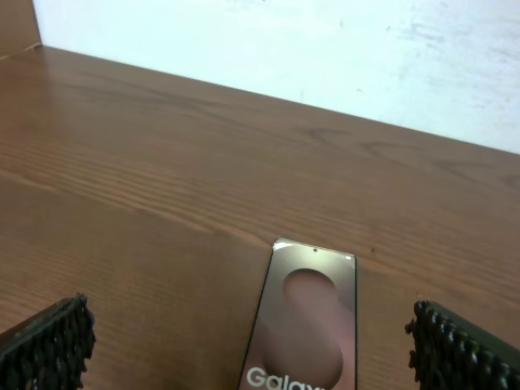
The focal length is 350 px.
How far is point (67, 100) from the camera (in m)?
0.497
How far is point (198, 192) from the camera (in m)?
0.380
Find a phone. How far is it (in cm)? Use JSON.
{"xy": [301, 356], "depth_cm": 24.8}
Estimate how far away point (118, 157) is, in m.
0.409
